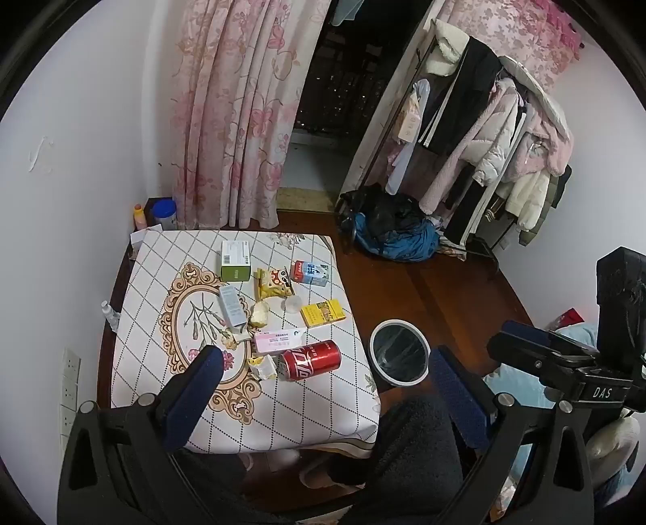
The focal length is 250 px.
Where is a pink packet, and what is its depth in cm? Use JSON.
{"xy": [278, 342], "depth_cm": 47.4}
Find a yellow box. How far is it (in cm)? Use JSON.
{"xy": [323, 313], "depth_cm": 58.2}
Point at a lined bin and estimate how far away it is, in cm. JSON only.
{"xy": [399, 357], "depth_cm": 92.1}
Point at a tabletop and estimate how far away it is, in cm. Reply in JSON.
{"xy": [315, 412], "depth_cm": 43.3}
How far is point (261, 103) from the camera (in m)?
0.849
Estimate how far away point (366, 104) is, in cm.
224.0
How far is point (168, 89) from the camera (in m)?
0.748
